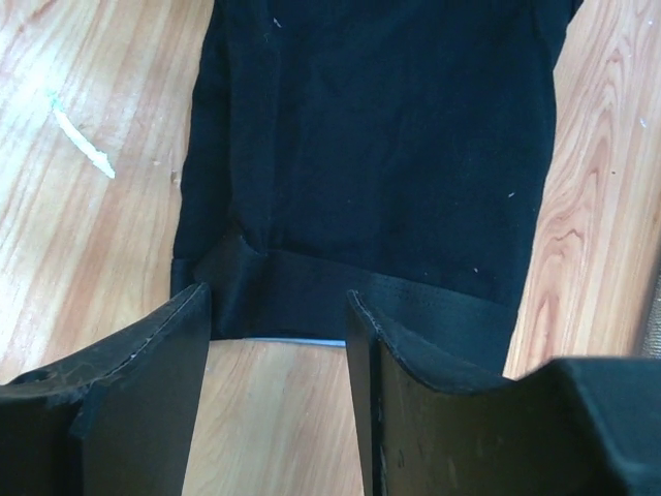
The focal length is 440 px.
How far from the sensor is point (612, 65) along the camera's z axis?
11.12 inches

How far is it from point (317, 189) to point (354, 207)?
0.018 meters

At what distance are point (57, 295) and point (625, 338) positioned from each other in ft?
1.055

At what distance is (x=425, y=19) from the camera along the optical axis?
205 millimetres

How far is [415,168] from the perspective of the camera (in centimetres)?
20.5

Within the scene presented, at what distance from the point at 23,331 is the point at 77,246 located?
0.033 meters

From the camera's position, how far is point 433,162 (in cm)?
20.8

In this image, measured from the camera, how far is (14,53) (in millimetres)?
135

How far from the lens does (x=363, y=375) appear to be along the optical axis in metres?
0.101

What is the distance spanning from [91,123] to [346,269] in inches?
4.39

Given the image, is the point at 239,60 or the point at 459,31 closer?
the point at 239,60

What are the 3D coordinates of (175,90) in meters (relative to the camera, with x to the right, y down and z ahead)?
(-0.058, -0.058, 0.159)

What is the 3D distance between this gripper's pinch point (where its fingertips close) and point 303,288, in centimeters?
3.2

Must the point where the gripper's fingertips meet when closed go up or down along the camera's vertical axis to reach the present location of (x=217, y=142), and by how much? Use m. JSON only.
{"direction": "up", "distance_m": 0.057}

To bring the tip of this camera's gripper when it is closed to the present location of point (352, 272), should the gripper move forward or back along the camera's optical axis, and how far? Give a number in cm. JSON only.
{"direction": "forward", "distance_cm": 4.1}

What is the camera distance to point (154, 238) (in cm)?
15.7

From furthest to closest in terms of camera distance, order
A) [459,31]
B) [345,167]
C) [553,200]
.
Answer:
[553,200]
[459,31]
[345,167]

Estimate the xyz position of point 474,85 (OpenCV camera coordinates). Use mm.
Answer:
(69, -78, 217)

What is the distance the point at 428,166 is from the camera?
20.7cm

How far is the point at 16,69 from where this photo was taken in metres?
0.135

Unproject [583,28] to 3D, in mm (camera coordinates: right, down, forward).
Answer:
(147, -128, 268)

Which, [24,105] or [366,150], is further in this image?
[366,150]

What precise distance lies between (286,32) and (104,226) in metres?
0.104

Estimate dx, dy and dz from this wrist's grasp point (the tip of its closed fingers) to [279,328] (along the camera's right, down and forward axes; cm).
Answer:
(-0.2, 1.5, 2.7)

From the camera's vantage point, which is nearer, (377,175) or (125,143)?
(125,143)

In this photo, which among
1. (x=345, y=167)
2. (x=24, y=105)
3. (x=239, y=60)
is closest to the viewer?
(x=24, y=105)

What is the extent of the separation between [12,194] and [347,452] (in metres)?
0.168
